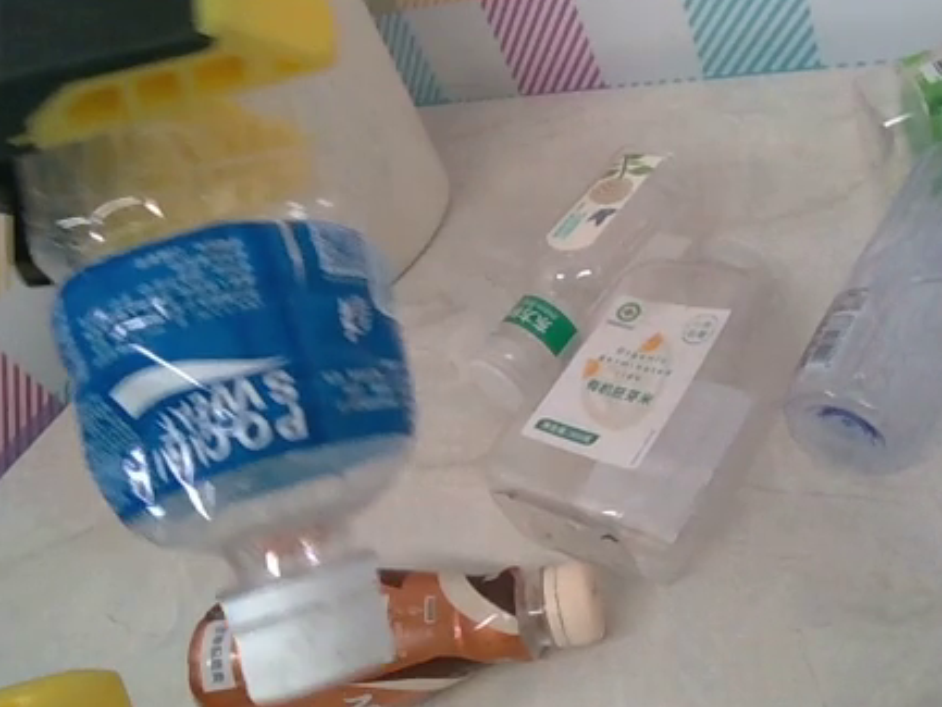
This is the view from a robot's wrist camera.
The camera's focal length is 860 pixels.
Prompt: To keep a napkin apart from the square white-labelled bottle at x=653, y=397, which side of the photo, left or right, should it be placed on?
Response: left

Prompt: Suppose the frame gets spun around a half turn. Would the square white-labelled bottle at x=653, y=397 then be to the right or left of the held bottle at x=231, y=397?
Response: left

